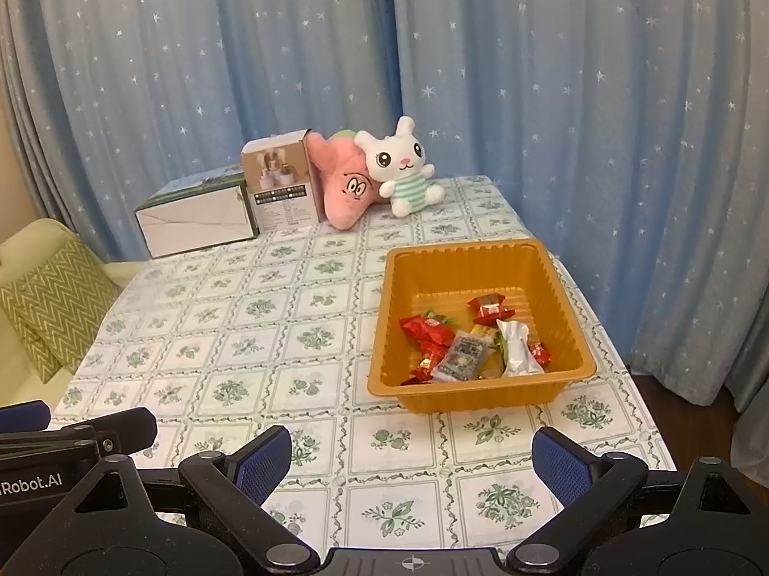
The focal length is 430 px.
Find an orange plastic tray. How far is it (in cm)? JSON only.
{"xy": [560, 301], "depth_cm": 45.2}
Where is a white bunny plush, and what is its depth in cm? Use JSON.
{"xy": [402, 167], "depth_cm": 75.1}
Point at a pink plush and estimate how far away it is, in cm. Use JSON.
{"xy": [342, 181], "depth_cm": 78.8}
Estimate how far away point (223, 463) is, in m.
0.090
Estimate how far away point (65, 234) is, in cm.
116.7
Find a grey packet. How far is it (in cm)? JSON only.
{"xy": [462, 358], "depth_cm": 45.5}
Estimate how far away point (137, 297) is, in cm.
70.0
